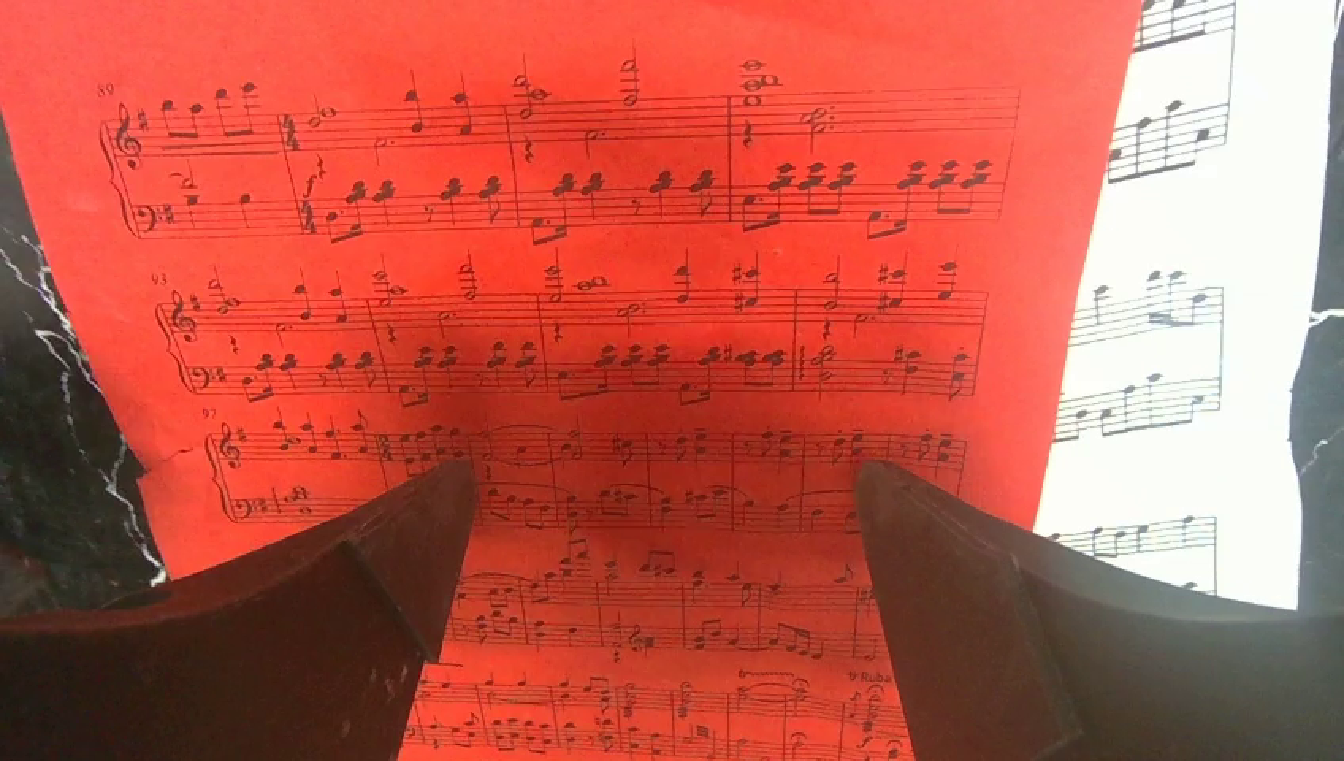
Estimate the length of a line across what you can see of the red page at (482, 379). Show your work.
Real span: about 21.6 cm
Edge pixels: (100, 379), (1059, 379)
Apparent span = 1059 - 100 = 959 px
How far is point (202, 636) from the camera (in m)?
0.063
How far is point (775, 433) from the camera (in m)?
0.150
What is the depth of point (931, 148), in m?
0.126
